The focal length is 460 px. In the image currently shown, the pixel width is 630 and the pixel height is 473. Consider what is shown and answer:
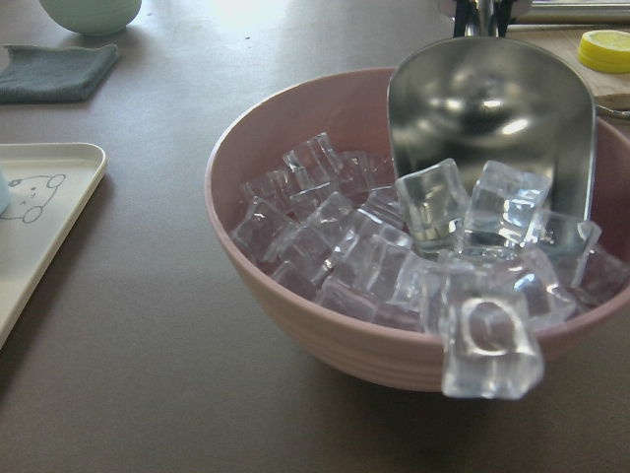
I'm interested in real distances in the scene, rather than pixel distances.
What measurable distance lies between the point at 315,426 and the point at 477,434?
7.7cm

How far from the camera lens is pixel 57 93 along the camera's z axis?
47.3cm

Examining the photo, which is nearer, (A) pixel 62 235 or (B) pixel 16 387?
(B) pixel 16 387

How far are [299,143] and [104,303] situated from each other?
154 millimetres

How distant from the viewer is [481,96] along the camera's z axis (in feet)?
0.790

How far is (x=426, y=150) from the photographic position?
0.775 feet

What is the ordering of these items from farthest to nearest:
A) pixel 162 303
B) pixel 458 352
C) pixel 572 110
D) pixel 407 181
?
pixel 162 303 > pixel 572 110 > pixel 407 181 > pixel 458 352

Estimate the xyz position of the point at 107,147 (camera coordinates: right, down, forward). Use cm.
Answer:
(-18.7, -8.3, 41.1)

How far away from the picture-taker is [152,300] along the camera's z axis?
11.07 inches

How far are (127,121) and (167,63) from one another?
13.6 centimetres

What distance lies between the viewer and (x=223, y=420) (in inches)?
8.84

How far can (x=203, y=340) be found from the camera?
0.259m

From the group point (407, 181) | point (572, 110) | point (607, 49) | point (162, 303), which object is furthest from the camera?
point (607, 49)

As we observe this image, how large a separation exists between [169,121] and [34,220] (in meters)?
0.160

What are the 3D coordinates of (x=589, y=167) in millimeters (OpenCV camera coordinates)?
(123, -33, 206)

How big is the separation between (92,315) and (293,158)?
15.3cm

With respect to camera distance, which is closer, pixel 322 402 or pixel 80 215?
pixel 322 402

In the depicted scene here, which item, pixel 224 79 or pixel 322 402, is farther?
pixel 224 79

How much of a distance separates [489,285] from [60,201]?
1.092 ft

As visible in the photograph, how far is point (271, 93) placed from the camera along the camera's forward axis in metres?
0.478

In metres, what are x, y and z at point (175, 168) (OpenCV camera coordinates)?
(-0.117, -0.059, 0.383)

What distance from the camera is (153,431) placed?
8.74 inches

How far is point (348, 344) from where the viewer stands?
146mm
